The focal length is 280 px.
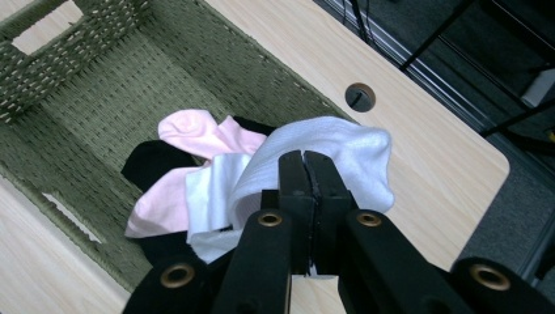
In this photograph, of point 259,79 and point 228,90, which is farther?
point 228,90

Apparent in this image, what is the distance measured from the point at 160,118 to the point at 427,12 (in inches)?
53.57

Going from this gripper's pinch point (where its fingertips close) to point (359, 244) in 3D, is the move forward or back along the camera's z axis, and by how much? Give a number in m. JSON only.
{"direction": "back", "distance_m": 0.048}

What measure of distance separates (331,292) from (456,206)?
0.22 metres

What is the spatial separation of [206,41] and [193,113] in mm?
97

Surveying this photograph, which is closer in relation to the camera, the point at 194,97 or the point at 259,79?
the point at 259,79

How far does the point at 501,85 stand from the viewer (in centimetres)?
116.9

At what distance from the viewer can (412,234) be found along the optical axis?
39.7 centimetres

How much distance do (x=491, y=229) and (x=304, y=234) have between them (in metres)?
1.28

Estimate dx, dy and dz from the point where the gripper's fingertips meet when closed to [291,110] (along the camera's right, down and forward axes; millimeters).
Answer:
(10, -69, 254)

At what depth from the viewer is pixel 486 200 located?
1.376ft

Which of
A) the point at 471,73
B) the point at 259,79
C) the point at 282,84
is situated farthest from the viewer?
the point at 471,73

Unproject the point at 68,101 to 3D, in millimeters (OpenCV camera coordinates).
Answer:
(-282, -77, 383)

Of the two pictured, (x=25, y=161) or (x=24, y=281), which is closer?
(x=25, y=161)

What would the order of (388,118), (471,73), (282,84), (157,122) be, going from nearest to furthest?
(282,84) → (157,122) → (388,118) → (471,73)

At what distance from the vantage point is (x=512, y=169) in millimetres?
1120

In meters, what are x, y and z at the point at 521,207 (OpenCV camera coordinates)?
(0.946, 0.192, 1.086)

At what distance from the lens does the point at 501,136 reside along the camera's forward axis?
3.764ft

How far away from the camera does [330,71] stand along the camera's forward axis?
442mm

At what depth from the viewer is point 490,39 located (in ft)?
4.17

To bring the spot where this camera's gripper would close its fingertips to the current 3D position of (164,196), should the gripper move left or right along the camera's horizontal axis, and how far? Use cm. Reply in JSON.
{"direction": "left", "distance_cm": 14.2}

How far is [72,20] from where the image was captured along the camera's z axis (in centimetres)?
41.7

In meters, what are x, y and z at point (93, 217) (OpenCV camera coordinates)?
(-0.203, 0.067, 0.313)

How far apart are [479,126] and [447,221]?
99.4 centimetres

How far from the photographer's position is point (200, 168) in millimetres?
343

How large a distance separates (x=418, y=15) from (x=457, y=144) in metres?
1.10

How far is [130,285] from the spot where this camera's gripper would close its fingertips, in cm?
21.0
